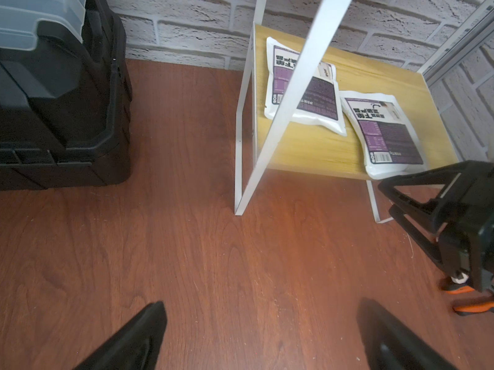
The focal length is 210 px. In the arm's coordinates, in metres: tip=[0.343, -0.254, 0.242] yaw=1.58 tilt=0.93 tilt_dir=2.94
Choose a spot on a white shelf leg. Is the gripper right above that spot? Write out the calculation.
White shelf leg: pixel (328, 28)
Where the gripper would land: (219, 297)
Error right in the image ~ 0.012 m
Error up in the image ~ 0.102 m
Image right, in the arm's axes = (cos(yaw), sin(yaw)) = (cos(1.58), sin(1.58)) = (-0.009, 1.000)
Image up, in the arm's axes = (-sin(yaw), cos(yaw)) = (-1.000, -0.009)
Move = error right * image right + error up * image up = 0.012 * (-0.009, 1.000) + 0.102 * (-1.000, -0.009) = (-0.102, 0.011) m
Goal = tip + move = (0.343, -0.254) + (-0.102, 0.011) = (0.241, -0.243) m
Length of the move = sqrt((-0.102)**2 + 0.011**2) = 0.103 m
Lined up (within 0.02 m)? 0.103 >= 0.02, so no
